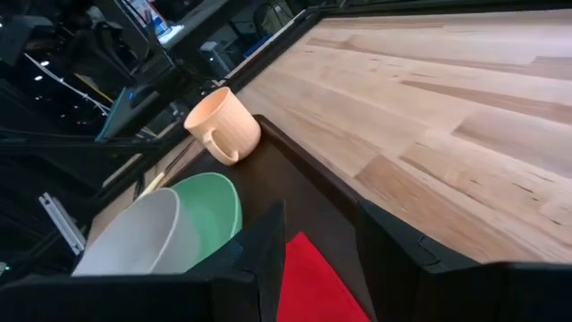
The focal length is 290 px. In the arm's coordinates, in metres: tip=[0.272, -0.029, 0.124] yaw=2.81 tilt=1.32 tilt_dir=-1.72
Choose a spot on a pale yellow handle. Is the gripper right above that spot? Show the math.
Pale yellow handle: pixel (227, 160)
Going straight down, the gripper lands: below the picture
Offset right in the picture ≈ -0.178 m
Offset up in the picture ≈ 0.241 m
Picture right, in the arm's axes = (cos(yaw), sin(yaw)) = (cos(2.81), sin(2.81)) = (-0.946, 0.326)
Picture up, in the arm's axes = (-sin(yaw), cos(yaw)) = (-0.326, -0.946)
Move = offset right × picture right + offset up × picture up = -0.178 × (-0.946, 0.326) + 0.241 × (-0.326, -0.946) = (0.090, -0.286) m
Target = tip + move = (0.272, -0.029) + (0.090, -0.286) = (0.362, -0.315) m
Length of the move = √(0.090² + (-0.286)²) = 0.300 m
Lined up (within 0.02 m)? 0.300 ≥ 0.02, so no
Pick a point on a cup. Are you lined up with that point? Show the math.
Cup: pixel (221, 123)
Going straight down, the gripper lands: below the picture
Offset right in the picture ≈ -0.162 m
Offset up in the picture ≈ 0.271 m
Picture right, in the arm's axes = (cos(yaw), sin(yaw)) = (cos(2.81), sin(2.81)) = (-0.946, 0.326)
Picture up, in the arm's axes = (-sin(yaw), cos(yaw)) = (-0.326, -0.946)
Move = offset right × picture right + offset up × picture up = -0.162 × (-0.946, 0.326) + 0.271 × (-0.326, -0.946) = (0.065, -0.309) m
Target = tip + move = (0.272, -0.029) + (0.065, -0.309) = (0.337, -0.338) m
Length of the move = √(0.065² + (-0.309)²) = 0.316 m
Lined up (within 0.02 m)? 0.316 ≥ 0.02, so no
